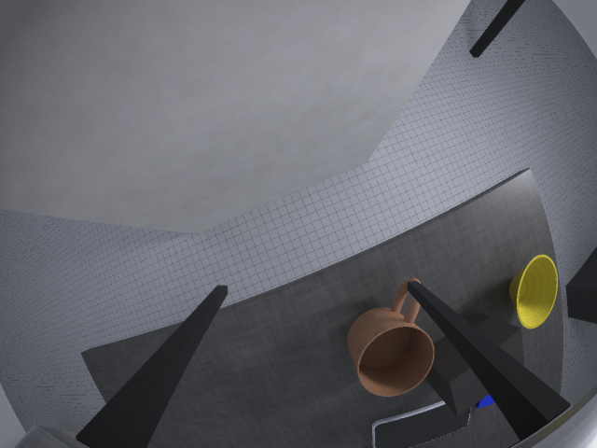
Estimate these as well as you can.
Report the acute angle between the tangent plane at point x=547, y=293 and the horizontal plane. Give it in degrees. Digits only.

56

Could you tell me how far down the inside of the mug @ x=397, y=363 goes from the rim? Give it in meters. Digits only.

0.059

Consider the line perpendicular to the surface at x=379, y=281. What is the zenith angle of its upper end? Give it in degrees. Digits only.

0

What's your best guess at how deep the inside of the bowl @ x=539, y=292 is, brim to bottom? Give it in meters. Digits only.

0.041

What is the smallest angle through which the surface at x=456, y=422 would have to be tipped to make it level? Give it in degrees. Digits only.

0

